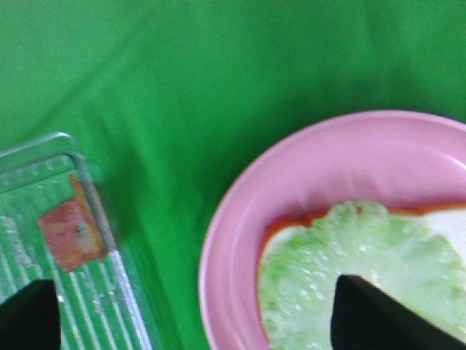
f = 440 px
axial distance tip to the plate at [399, 159] (centimetres):
14.5
lateral correction for the plate at [399, 159]:
right
